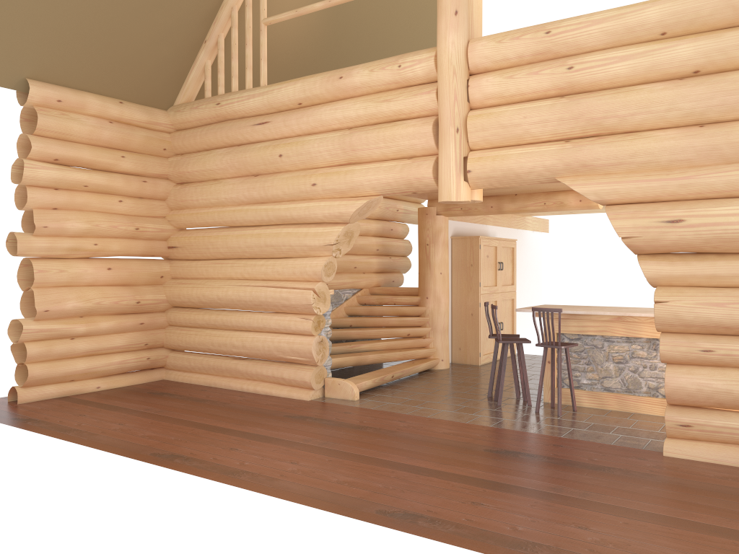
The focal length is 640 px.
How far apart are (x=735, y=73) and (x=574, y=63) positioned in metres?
1.52

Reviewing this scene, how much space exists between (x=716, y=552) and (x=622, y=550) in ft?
1.93

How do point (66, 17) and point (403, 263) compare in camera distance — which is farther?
point (403, 263)

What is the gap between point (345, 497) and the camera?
5071mm

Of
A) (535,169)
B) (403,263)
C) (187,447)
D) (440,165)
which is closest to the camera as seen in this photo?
(187,447)

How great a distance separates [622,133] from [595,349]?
117 inches

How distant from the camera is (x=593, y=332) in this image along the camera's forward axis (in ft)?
27.1

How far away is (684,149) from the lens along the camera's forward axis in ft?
20.1

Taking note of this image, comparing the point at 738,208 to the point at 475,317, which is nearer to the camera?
the point at 738,208

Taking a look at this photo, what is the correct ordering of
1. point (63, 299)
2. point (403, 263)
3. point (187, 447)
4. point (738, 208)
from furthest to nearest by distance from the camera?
point (403, 263) → point (63, 299) → point (187, 447) → point (738, 208)

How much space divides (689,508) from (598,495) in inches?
25.5

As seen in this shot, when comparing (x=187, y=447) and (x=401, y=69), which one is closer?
(x=187, y=447)

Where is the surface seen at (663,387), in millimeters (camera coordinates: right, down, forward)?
(3603, 1357, 7840)

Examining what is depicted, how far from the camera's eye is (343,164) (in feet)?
28.2

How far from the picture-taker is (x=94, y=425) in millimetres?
7393

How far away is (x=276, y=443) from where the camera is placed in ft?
21.7

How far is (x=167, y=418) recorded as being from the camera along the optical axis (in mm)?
7735

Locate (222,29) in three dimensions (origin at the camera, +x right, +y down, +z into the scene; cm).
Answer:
(-228, -384, 996)

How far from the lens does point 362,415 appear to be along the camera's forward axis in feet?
25.9

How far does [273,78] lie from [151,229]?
359 cm

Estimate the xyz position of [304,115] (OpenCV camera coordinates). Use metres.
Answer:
(-0.89, -2.23, 8.84)

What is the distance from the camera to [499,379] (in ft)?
28.5

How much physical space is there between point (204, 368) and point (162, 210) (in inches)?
105
